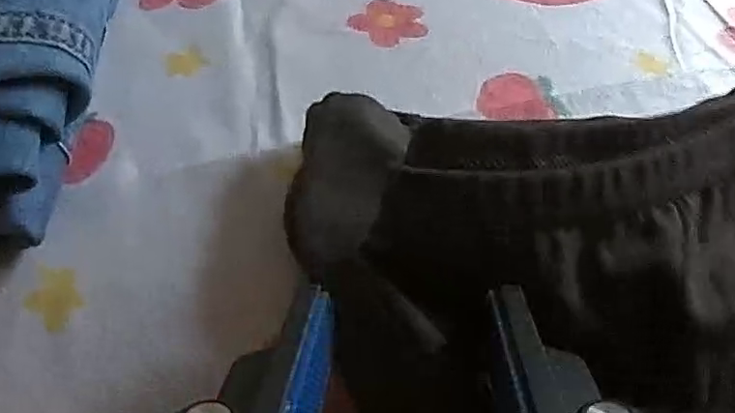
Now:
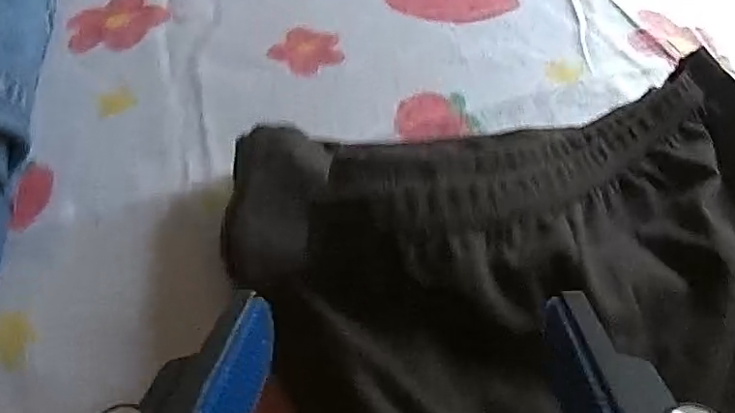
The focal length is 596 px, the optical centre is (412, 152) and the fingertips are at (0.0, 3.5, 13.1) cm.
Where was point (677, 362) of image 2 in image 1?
out of view
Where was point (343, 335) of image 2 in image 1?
[413, 324]
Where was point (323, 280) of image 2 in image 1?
[393, 264]
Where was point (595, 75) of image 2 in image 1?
[684, 69]
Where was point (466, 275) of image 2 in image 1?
[547, 274]
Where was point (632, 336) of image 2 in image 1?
[722, 350]
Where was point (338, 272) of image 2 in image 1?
[411, 256]
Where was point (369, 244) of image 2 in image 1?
[446, 231]
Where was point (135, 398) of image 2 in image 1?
[210, 385]
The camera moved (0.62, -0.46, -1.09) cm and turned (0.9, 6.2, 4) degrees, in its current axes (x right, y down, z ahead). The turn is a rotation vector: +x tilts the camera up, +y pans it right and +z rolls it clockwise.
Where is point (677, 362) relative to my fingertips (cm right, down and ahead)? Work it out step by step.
Same point in image 1: out of view, so can't triangulate
Depth by eye: about 14.9 cm
Right of the camera: about 7.5 cm
Down from the camera: about 5.9 cm
From the fingertips = (right, down, depth) - fingertips = (7.5, 5.9, 14.9) - (0.0, 3.5, 13.1) = (7.5, 2.4, 1.8) cm
Between the fingers? no
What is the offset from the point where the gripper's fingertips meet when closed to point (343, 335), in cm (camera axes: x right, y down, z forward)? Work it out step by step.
Same point in image 1: (413, 324)
Lens distortion: too large to triangulate
Depth by eye: about 14.5 cm
Right of the camera = (x - centre x) * depth / focal length = (343 - 412) * 14.5 / 596 = -1.7 cm
Down from the camera = (y - centre y) * depth / focal length = (335 - 152) * 14.5 / 596 = 4.5 cm
From the fingertips = (right, down, depth) - fingertips = (-1.7, 4.5, 14.5) - (0.0, 3.5, 13.1) = (-1.7, 1.0, 1.4) cm
Between the fingers? maybe
